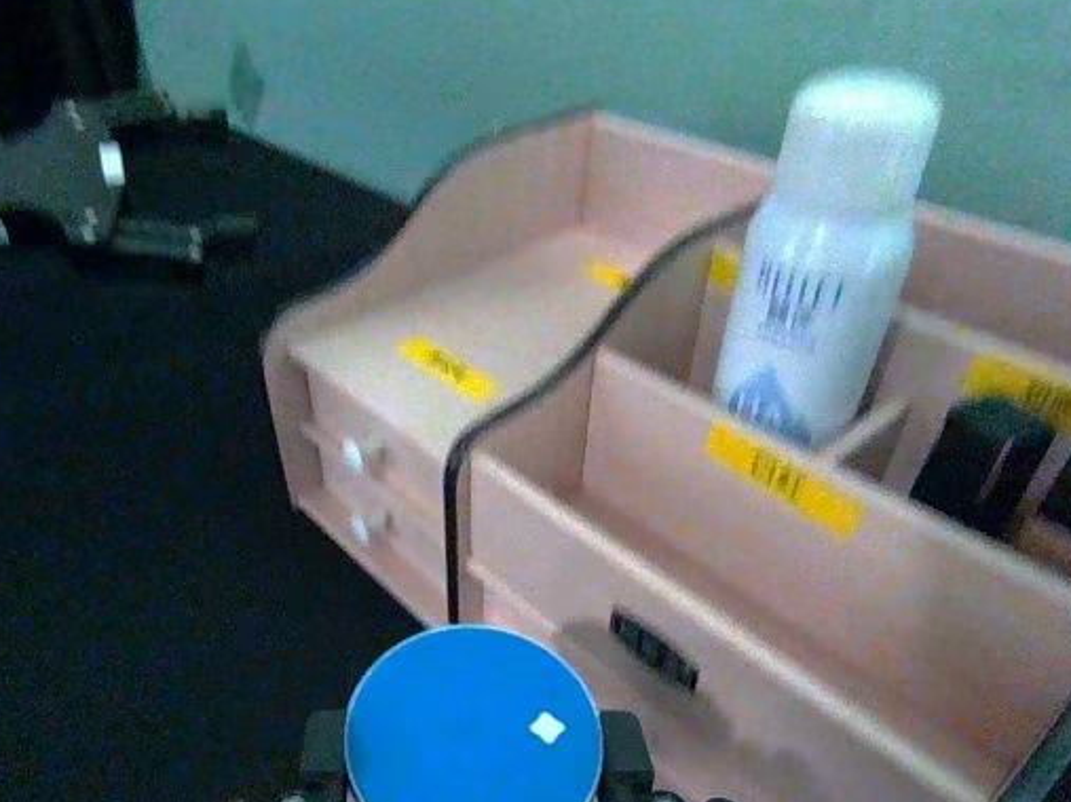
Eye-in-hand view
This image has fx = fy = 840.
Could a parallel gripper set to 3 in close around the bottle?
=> Yep
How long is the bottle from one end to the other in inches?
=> Maybe 3.9 in.
